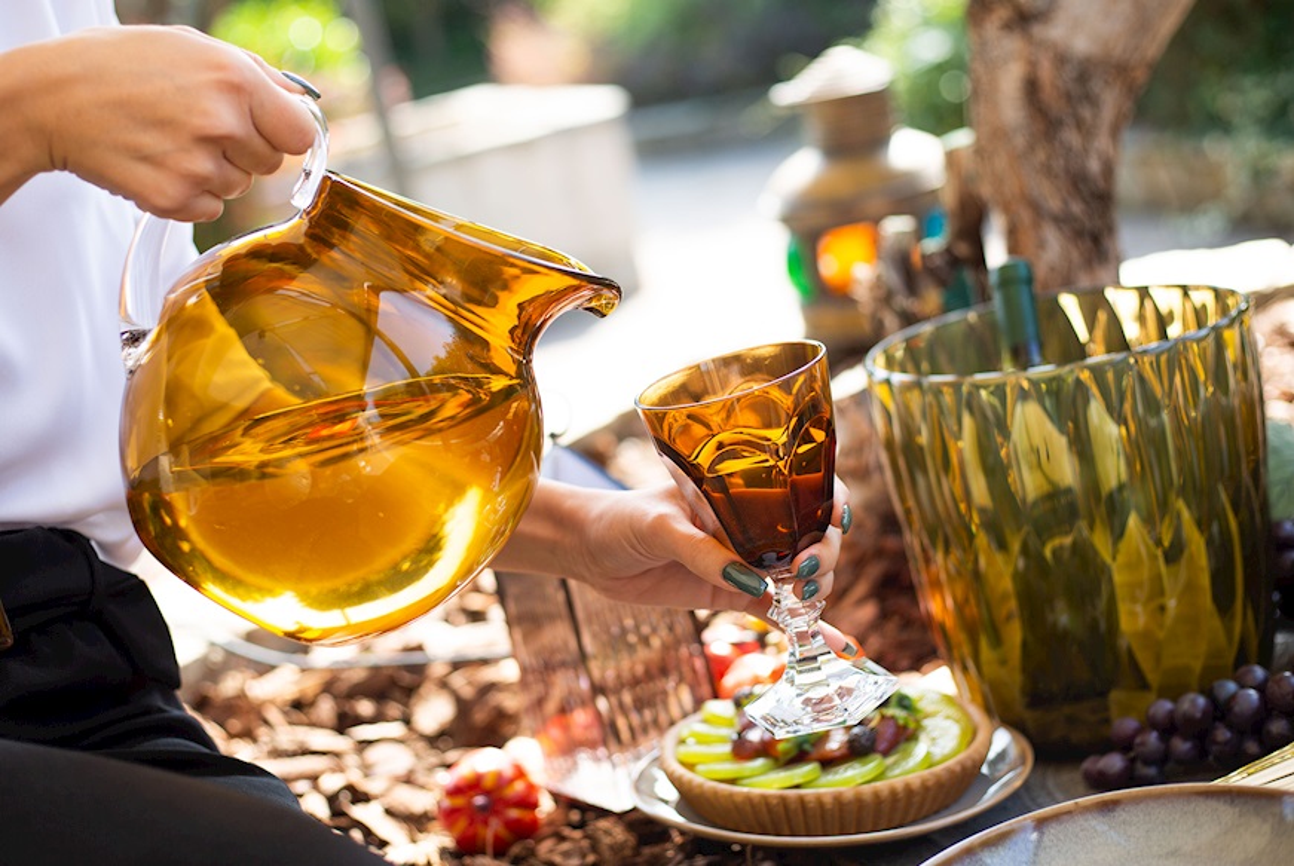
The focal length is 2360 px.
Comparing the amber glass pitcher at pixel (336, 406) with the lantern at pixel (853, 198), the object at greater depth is the lantern.
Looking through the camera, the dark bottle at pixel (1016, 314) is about 130.0 cm away.
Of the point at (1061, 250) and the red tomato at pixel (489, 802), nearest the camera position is the red tomato at pixel (489, 802).
